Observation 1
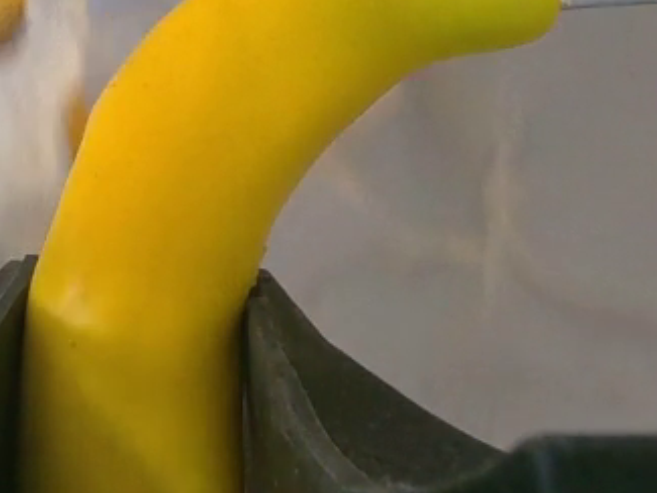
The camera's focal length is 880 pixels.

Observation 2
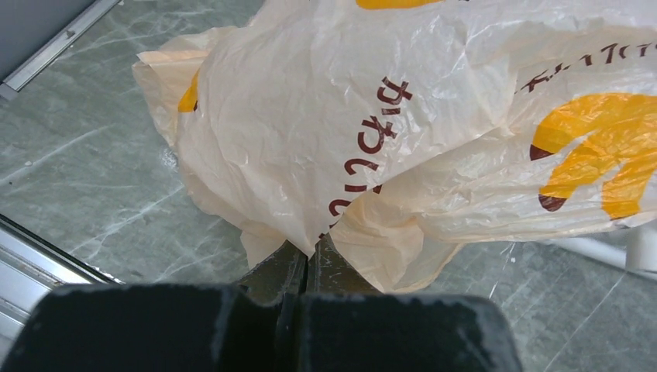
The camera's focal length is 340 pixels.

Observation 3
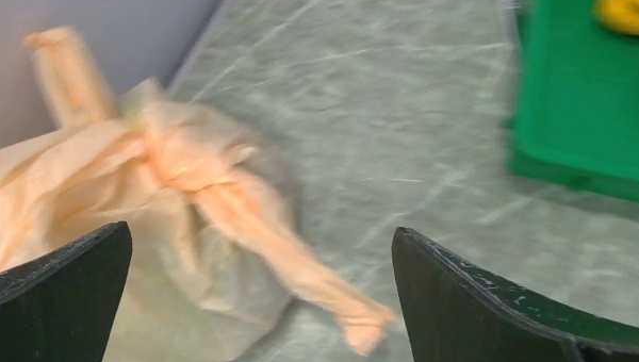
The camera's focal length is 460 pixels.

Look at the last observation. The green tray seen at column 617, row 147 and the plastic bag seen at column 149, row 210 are 38.2 cm apart.
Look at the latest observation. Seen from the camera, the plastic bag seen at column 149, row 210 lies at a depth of 28.3 cm.
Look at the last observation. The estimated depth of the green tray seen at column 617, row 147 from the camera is 40.8 cm.
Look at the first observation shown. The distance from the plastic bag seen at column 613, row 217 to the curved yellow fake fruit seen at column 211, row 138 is 22.4 cm.
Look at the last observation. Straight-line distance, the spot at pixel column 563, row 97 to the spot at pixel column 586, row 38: 6.8 cm.
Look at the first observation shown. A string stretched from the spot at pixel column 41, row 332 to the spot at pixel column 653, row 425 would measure 23.0 cm.
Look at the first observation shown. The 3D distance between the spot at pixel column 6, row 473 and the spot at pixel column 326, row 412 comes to 4.7 cm.
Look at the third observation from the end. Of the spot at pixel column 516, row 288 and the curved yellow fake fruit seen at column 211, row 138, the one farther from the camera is the spot at pixel column 516, row 288.
